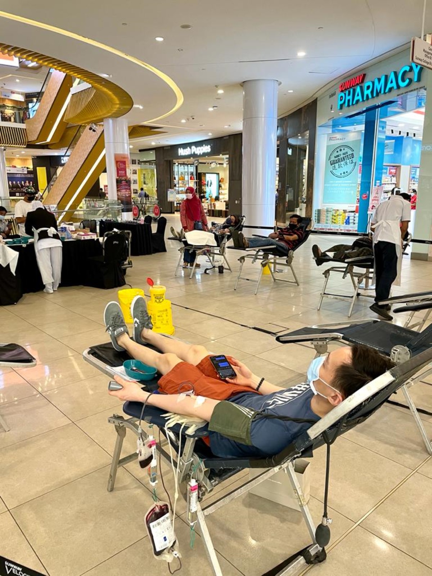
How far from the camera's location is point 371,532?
1796 millimetres

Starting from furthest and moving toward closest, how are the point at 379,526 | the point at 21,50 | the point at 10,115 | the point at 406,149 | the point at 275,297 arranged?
the point at 10,115, the point at 406,149, the point at 21,50, the point at 275,297, the point at 379,526

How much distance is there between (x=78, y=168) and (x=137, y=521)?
1715 centimetres

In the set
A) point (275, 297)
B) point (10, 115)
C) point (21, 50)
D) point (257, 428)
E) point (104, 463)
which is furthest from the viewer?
point (10, 115)

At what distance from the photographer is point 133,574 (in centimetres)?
160

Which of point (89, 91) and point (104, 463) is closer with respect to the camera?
point (104, 463)

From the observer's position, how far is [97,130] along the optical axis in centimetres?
1608

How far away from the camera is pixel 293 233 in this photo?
251 inches

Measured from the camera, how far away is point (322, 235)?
1394 centimetres

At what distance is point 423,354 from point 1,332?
13.8 ft

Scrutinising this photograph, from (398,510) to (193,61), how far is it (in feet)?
29.4

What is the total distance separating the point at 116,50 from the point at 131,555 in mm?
8695

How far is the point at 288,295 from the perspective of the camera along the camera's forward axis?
5.92m

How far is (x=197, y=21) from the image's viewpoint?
6.58m

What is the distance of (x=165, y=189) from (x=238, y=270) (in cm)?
1824

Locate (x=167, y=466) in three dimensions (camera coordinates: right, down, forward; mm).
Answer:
(-268, 980, 2244)

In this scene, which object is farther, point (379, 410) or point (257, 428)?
point (379, 410)

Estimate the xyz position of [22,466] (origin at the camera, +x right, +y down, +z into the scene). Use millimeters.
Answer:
(-1067, 984, 2252)

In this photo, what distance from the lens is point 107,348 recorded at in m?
2.45

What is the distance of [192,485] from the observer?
1443 mm

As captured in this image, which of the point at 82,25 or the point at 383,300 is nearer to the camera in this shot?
the point at 383,300

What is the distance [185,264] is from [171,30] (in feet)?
13.3

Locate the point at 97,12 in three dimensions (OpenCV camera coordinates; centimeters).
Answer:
(-181, -418, 621)
